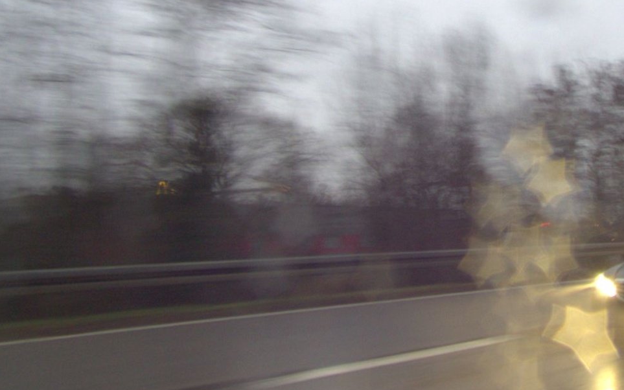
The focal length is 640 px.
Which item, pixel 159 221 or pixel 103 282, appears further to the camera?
pixel 159 221

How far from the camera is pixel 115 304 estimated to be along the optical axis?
1188 centimetres

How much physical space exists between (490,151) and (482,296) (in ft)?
33.4

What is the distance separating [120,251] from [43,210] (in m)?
1.36

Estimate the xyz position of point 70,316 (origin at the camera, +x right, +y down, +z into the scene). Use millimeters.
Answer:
(-3196, 1583, 9196)

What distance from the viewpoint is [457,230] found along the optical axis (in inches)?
742

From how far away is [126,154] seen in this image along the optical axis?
39.1 ft

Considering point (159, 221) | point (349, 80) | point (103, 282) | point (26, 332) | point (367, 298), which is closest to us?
point (26, 332)

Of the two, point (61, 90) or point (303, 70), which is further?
point (303, 70)

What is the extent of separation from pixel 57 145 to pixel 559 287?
30.5ft

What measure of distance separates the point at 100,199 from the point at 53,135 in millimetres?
1202

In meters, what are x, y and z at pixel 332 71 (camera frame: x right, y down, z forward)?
(0.56, -2.97, 16.25)

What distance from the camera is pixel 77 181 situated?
11179 mm

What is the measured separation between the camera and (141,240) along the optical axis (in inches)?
544

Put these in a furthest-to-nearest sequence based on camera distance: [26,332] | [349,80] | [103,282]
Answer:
1. [349,80]
2. [103,282]
3. [26,332]

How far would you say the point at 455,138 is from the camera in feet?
59.3

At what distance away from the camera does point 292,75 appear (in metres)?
16.9

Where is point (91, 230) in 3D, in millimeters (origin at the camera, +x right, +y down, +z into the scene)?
(-3544, 570, 11178)

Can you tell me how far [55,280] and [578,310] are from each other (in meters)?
7.35

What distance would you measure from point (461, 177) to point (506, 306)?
953 centimetres

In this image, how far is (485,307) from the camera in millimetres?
9671

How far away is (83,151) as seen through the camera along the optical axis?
11223 millimetres

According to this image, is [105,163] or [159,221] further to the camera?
[159,221]
